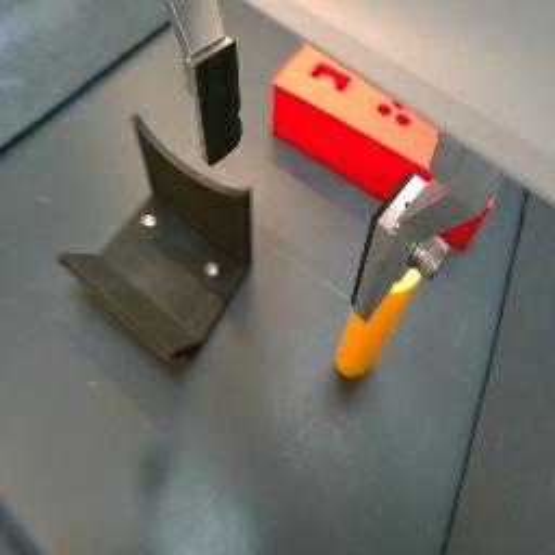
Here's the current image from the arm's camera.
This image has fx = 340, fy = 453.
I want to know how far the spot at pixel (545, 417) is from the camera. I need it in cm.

22.7 centimetres.

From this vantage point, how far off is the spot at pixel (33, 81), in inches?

15.3 inches.

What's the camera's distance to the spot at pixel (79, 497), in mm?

231 millimetres.

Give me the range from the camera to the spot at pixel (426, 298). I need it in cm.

31.0 centimetres.

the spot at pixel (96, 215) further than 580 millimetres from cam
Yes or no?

No.

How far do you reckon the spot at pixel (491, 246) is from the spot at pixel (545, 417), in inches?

5.9 inches.

